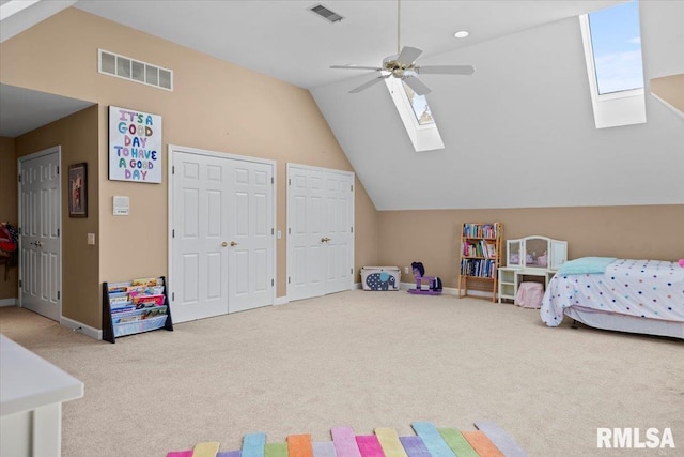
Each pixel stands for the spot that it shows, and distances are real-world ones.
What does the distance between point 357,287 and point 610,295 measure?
3985 mm

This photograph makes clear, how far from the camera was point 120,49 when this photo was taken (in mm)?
4562

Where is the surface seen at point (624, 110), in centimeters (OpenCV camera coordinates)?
(312, -130, 500)

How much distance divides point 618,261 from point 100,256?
18.3 feet

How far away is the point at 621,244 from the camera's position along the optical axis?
229 inches

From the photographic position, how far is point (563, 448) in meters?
2.31

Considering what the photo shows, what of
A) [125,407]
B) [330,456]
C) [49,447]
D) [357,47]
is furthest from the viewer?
[357,47]

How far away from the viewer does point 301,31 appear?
4668 millimetres

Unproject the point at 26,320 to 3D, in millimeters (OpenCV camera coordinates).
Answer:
(-3651, 1063, 5238)

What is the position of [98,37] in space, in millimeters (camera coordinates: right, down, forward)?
(-2356, -1843, 4391)

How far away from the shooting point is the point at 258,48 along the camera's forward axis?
513 cm

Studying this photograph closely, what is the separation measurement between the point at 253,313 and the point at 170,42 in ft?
10.7

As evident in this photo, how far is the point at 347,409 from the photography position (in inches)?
111

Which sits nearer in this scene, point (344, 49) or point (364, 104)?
point (344, 49)

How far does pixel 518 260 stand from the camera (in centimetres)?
650

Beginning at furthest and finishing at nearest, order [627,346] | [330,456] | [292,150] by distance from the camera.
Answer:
[292,150] → [627,346] → [330,456]

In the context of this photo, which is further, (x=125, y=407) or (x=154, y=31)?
(x=154, y=31)

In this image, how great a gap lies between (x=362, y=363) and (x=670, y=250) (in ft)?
14.0

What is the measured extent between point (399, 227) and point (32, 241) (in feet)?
17.6

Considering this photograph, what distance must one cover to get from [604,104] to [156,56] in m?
4.98

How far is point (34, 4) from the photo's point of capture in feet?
4.62

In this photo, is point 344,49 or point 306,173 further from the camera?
point 306,173

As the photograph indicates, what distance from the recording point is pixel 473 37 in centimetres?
483
